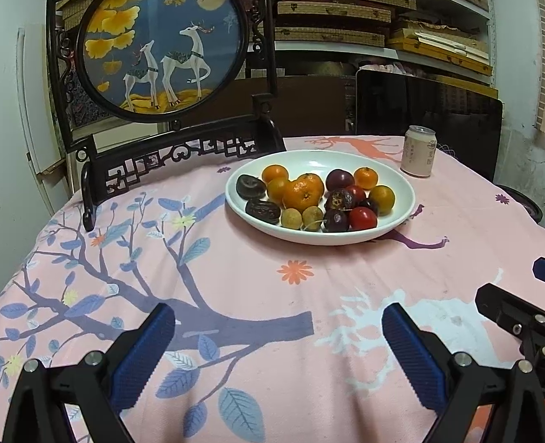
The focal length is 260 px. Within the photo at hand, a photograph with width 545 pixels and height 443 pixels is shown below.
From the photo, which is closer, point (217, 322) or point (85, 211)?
point (217, 322)

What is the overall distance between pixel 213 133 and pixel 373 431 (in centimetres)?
48.6

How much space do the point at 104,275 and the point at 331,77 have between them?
116.9 cm

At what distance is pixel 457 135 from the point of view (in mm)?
1063

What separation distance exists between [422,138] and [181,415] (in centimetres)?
51.5

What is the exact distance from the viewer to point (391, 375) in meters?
0.15

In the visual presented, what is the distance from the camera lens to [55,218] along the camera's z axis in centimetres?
35.8

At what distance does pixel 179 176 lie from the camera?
463 mm

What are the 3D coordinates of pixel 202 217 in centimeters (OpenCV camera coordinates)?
(-9.4, -0.5, 33.5)

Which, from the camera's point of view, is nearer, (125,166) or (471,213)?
(471,213)

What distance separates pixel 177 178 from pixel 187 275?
0.26m

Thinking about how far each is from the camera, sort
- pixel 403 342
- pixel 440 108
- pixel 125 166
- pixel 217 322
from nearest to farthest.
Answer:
pixel 403 342 < pixel 217 322 < pixel 125 166 < pixel 440 108

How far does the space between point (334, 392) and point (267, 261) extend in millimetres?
147

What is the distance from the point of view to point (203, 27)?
346 mm

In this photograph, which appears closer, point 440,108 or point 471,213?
point 471,213

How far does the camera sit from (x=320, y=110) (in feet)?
3.65

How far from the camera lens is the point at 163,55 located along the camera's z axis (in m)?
0.34

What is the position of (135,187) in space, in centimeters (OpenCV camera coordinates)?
(-26.0, -6.7, 43.5)

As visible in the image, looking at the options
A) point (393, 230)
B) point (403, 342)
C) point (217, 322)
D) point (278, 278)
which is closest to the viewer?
point (403, 342)

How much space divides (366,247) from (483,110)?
1447mm

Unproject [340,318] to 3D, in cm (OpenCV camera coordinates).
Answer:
(5.7, 8.1, 20.0)

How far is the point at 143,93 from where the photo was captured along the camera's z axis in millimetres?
354

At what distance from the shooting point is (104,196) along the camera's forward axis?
1.325ft
